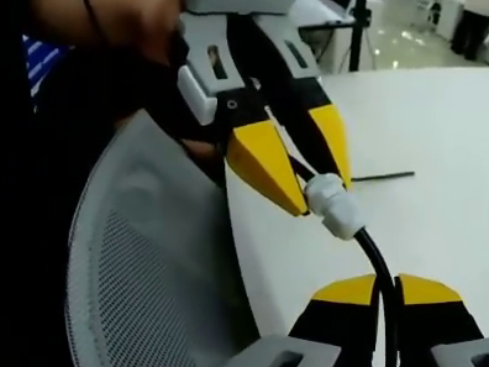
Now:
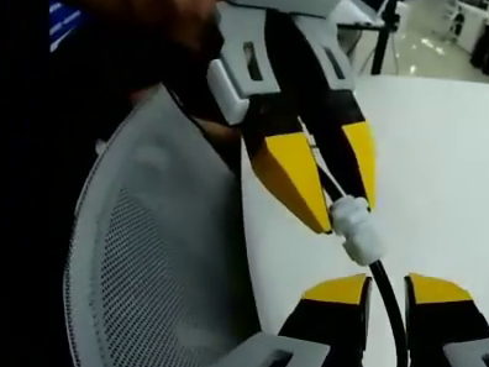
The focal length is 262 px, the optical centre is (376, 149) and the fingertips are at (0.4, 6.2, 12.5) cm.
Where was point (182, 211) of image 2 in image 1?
[172, 233]
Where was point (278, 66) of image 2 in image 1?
[242, 63]
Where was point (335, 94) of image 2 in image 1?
[298, 82]
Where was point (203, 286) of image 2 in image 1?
[198, 300]
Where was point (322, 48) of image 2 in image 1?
[284, 42]
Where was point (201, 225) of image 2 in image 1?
[192, 244]
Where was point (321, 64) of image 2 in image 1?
[283, 57]
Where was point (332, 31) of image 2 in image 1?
[293, 26]
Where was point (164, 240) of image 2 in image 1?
[157, 258]
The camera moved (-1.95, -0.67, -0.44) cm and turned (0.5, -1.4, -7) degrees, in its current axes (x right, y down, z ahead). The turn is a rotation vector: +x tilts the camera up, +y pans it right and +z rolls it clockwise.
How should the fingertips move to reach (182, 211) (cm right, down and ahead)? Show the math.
Match in image 1: (172, 233)
Lens distortion: too large to triangulate
Depth by eye ≈ 23.1 cm
Right of the camera ≈ -22.1 cm
Down from the camera ≈ 7.1 cm
Offset = (right, down, depth) − fingertips = (-22.1, 7.1, 23.1) − (0.4, 6.2, 12.5) = (-22.5, 0.9, 10.6) cm
Between the fingers? no
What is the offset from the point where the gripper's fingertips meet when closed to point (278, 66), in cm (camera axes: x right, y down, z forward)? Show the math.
Match in image 1: (242, 63)
Lens distortion: too large to triangulate
Depth by eye ≈ 13.9 cm
Right of the camera ≈ -5.7 cm
Down from the camera ≈ -4.8 cm
Offset = (right, down, depth) − fingertips = (-5.7, -4.8, 13.9) − (0.4, 6.2, 12.5) = (-6.1, -11.0, 1.4) cm
Between the fingers? no
